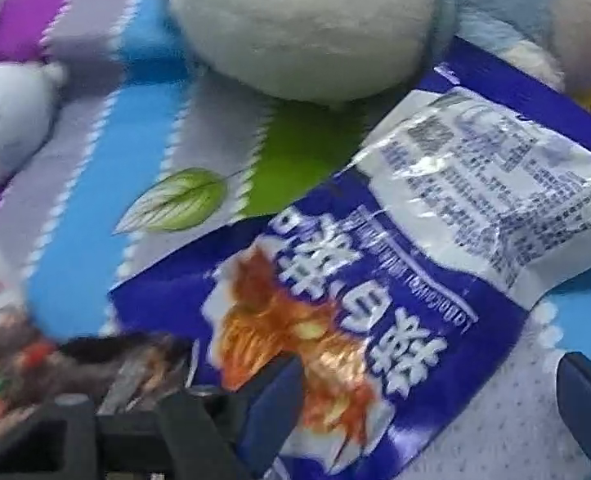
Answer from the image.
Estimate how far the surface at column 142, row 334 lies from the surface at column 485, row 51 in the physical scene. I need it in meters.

Roughly 0.162 m.

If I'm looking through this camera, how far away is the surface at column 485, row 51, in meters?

Roughly 0.217 m.

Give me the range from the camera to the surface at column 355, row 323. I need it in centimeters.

Roughly 18.4 cm.

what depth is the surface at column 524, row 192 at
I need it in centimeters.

Roughly 17.6 cm.

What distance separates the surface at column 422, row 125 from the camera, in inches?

Roughly 8.0 in.

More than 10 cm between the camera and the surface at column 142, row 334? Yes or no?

Yes.

